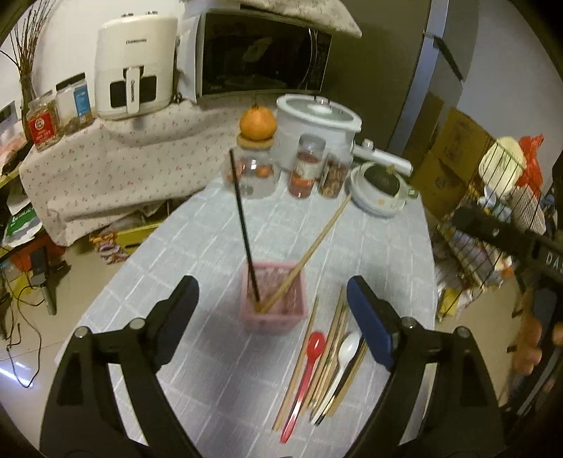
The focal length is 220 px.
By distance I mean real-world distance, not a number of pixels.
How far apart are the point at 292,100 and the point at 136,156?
46.5 cm

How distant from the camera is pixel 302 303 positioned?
0.792ft

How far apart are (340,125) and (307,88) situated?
308mm

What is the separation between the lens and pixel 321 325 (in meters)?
0.32

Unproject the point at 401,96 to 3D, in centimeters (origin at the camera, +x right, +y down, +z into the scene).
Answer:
(46.7, -45.7, 58.0)

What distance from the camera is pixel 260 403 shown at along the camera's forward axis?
220mm

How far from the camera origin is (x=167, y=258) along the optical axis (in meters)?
0.36

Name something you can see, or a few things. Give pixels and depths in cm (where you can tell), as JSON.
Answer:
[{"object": "white pot", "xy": [316, 123], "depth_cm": 44.8}, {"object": "wire rack", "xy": [505, 166]}, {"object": "wooden chopstick", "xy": [309, 251]}, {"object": "red spoon", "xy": [306, 374], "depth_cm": 25.4}, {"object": "green squash", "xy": [381, 178], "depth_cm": 46.8}, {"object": "air fryer", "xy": [135, 66], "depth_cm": 34.1}]

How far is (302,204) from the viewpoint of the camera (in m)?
0.51

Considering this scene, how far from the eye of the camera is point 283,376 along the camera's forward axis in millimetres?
253

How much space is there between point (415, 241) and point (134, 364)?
596 mm

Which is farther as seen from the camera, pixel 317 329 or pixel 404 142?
pixel 404 142

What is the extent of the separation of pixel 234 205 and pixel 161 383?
37.8 cm

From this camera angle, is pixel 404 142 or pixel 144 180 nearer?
pixel 144 180

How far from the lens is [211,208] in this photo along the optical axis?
1.498 feet

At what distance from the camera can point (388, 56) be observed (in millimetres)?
533

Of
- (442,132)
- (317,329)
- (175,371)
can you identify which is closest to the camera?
(175,371)

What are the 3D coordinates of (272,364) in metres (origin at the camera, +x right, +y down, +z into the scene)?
(0.000, 0.205, 0.264)
